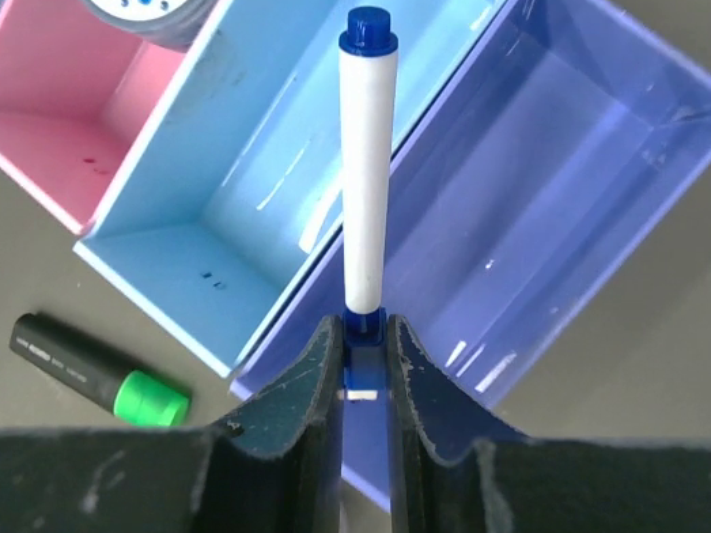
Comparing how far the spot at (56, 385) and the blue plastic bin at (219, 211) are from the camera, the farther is the spot at (56, 385).
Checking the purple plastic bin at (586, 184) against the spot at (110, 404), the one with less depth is the purple plastic bin at (586, 184).
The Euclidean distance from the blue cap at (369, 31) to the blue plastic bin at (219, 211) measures 0.188 m.
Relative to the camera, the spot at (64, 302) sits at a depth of 0.297 m.
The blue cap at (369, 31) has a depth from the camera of 0.084 m.
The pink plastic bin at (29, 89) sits 0.231 m from the camera.
